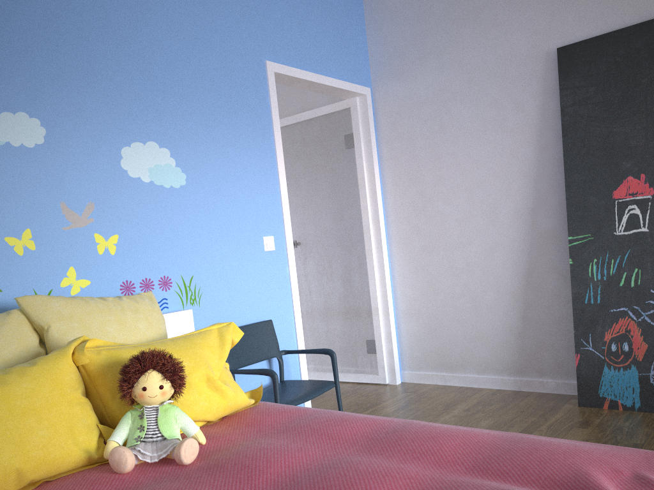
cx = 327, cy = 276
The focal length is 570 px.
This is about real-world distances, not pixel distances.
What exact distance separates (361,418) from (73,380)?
2.89 ft

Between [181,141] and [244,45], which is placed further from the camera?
[244,45]

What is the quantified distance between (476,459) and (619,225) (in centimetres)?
212

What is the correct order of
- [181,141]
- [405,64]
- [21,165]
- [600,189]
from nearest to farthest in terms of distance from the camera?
[21,165] → [181,141] → [600,189] → [405,64]

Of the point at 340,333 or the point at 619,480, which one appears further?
the point at 340,333

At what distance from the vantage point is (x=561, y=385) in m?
3.40

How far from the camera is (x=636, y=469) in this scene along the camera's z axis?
1.27m

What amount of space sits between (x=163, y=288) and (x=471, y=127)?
2.19 m

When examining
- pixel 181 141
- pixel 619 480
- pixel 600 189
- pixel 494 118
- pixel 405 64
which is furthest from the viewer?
pixel 405 64

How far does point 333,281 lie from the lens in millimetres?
4285

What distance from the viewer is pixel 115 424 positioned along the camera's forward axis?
1.76 meters

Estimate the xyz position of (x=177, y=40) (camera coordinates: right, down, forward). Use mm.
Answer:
(-730, -1155, 2769)

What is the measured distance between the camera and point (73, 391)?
5.35ft

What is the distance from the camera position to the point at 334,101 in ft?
14.0

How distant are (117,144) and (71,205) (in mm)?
361

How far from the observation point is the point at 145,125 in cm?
260

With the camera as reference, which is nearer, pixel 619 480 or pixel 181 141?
pixel 619 480

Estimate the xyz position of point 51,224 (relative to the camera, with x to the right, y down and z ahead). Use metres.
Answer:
(-1.10, -0.21, 2.25)

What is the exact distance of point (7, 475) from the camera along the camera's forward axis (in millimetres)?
1425

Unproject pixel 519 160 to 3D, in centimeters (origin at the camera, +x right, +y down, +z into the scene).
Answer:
(117, -70, 343)

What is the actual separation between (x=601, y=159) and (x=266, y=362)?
2125 mm

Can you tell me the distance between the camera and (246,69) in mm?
3111

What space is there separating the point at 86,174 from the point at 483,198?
2355 millimetres
